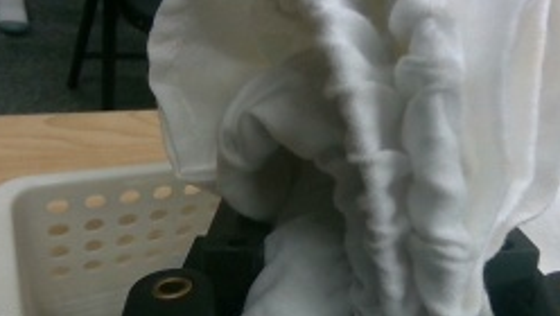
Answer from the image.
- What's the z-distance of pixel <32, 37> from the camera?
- 135.4 cm
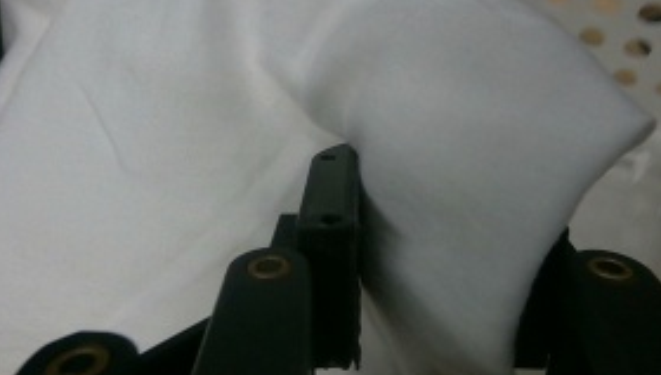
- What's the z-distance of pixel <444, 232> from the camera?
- 7.9 cm
